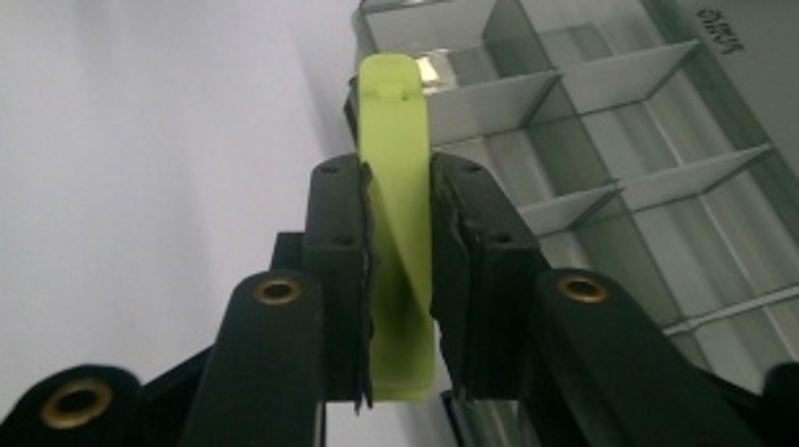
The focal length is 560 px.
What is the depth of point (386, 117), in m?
0.09
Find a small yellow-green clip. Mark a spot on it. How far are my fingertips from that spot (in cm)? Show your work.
Where the fingertips would meet: pixel (390, 198), depth ≈ 11.2 cm
Small yellow-green clip: pixel (394, 133), depth ≈ 9.2 cm
Forward = object depth − fingertip depth = 9.2 − 11.2 = -2.0 cm
Right of the fingertips ≈ -0.1 cm
Down from the fingertips ≈ -1.2 cm
Straight-line distance = √(forward² + right² + down²) = √((-2.0)² + (-0.1)² + (-1.2)²) = 2.3 cm
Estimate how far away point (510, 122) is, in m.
0.23
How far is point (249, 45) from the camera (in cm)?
25.6
